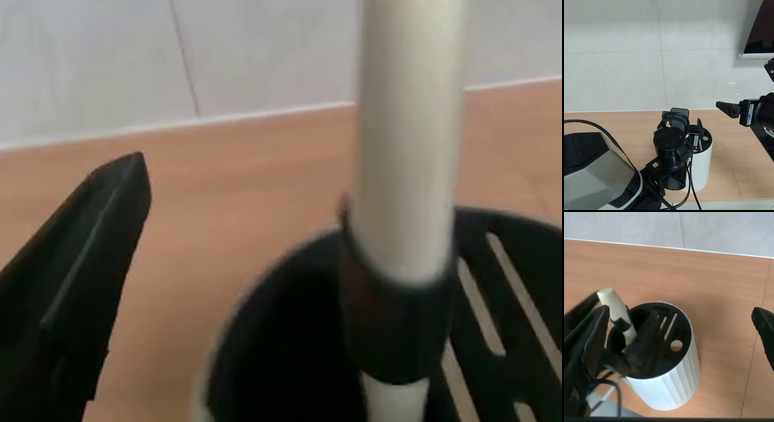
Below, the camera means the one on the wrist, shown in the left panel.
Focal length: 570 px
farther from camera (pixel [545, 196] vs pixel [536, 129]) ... pixel [536, 129]
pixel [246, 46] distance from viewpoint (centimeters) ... 65.0
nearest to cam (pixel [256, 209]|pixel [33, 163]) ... pixel [256, 209]
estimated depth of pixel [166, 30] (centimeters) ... 63.3
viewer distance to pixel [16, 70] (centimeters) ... 65.0
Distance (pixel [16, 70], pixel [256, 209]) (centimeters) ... 33.3
